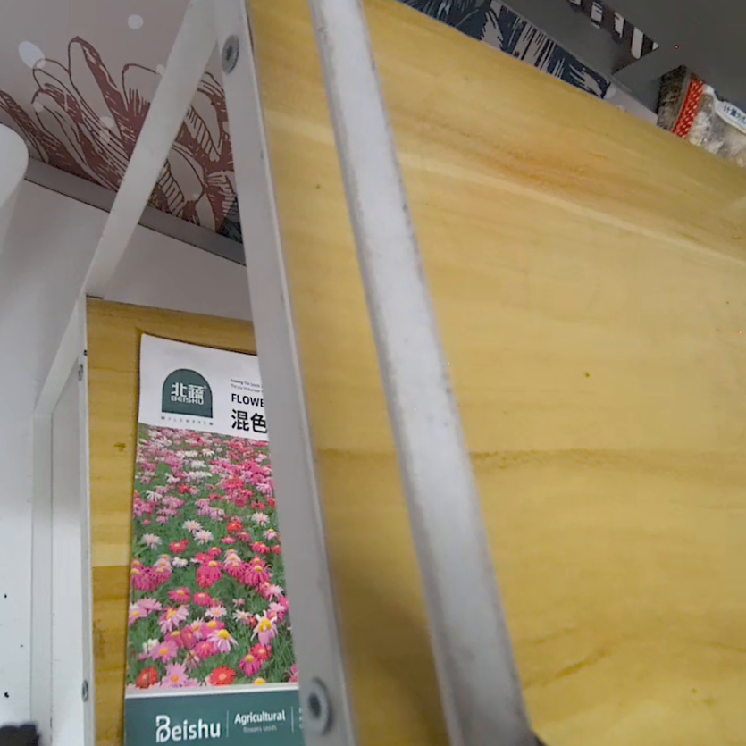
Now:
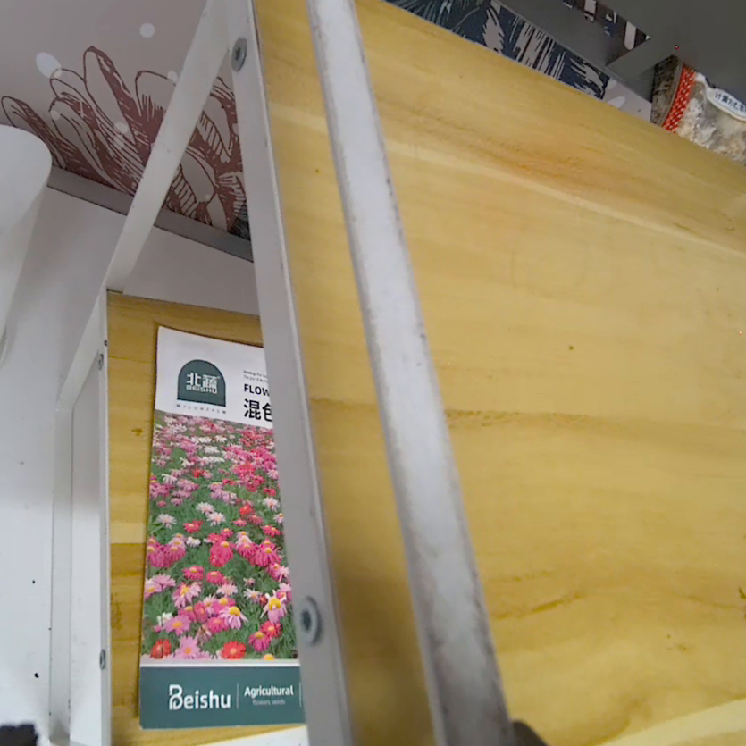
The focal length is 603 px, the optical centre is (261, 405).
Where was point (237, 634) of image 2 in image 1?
[226, 659]
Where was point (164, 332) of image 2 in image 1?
[148, 340]
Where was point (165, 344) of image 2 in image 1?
[149, 352]
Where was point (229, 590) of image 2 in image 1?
[218, 612]
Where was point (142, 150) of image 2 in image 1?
[127, 145]
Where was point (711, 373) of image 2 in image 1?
[723, 406]
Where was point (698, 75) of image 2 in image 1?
[706, 87]
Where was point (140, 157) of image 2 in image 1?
[125, 153]
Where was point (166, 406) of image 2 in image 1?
[150, 418]
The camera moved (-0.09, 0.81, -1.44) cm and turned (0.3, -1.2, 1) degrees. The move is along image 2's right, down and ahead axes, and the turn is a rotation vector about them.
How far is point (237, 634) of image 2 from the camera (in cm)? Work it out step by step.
In image 1: (226, 659)
Lens distortion: small, but non-square pixels can throw off triangulation
Depth by eye ≈ 27.1 cm
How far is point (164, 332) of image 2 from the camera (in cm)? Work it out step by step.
In image 1: (148, 340)
Lens distortion: small
Corrected for the turn = (148, 340) rotated by (-0.3, 1.2, -1) degrees = (160, 345)
Parallax in y = 345 − 332 = 13 px
Pixels from centre = 345 − 405 = -60 px
Depth = (focal length × move down − pixels from centre × move ahead) ÷ parallax = (603 × 0.81 − (-60) × (-1.44)) ÷ 13 = (488.43 − 86.4) ÷ 13 = 402.03 ÷ 13 = 30.9 cm
